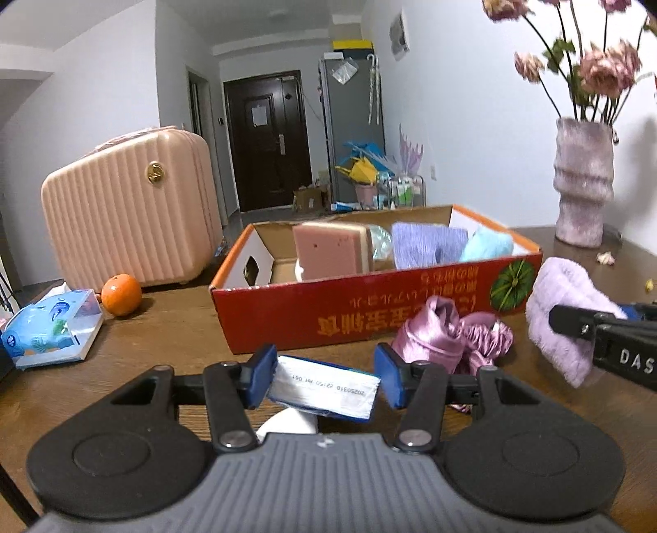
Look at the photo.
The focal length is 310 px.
| farther object (the spot at (167, 104) | the spot at (442, 66)) | The spot at (167, 104). |
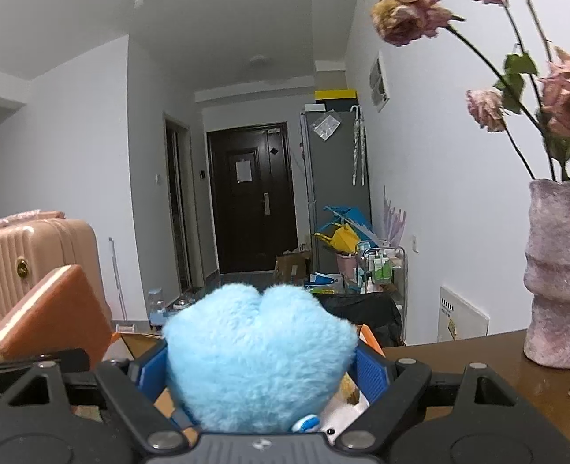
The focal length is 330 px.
| farther object (the spot at (88, 55) | the spot at (281, 37)) | The spot at (281, 37). |
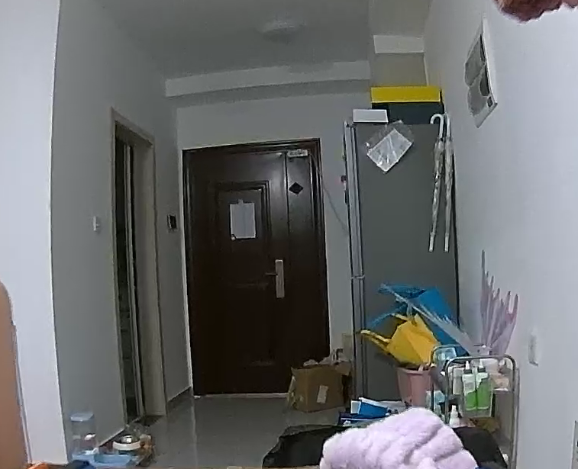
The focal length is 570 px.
| farther object (the spot at (19, 125) | the spot at (521, 197)) | The spot at (19, 125). |
